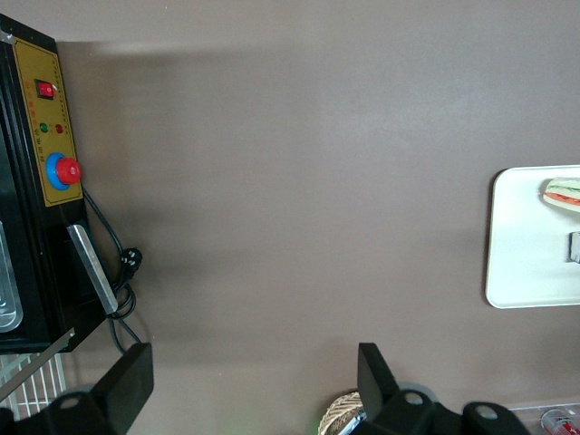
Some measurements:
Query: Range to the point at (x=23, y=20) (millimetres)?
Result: 526 mm.
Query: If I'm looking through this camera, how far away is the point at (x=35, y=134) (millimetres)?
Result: 457 mm.
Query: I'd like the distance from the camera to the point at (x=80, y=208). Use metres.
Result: 0.559 m.
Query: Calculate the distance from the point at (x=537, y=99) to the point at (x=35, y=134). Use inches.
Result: 29.3 in.
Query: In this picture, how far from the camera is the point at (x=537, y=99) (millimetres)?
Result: 564 mm.
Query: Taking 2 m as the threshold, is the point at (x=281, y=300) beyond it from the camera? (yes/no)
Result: No.
